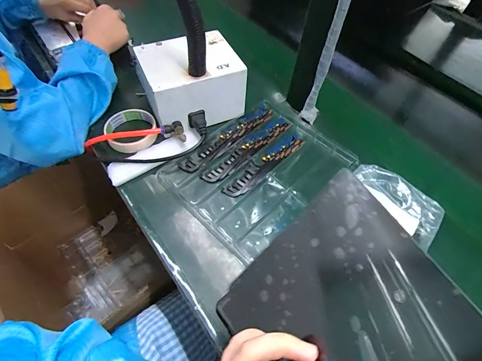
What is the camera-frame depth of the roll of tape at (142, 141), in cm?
48.8
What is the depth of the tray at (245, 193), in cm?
46.6
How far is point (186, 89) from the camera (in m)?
0.447
